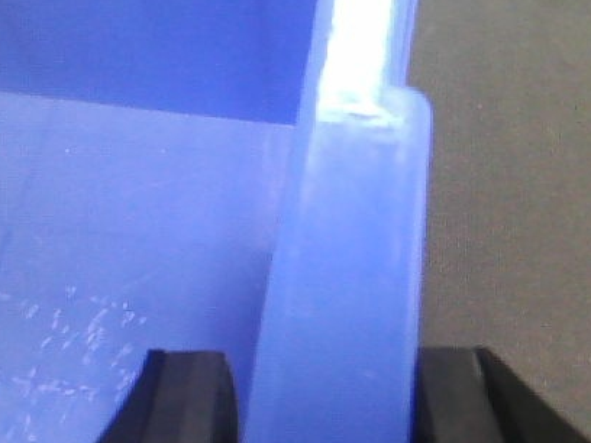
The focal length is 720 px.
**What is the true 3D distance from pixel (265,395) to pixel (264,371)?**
0.3 cm

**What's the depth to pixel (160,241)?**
29.7 cm

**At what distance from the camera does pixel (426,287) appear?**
46.4 cm

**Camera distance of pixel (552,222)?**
52.2 cm

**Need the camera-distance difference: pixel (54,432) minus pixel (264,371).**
16.2 cm

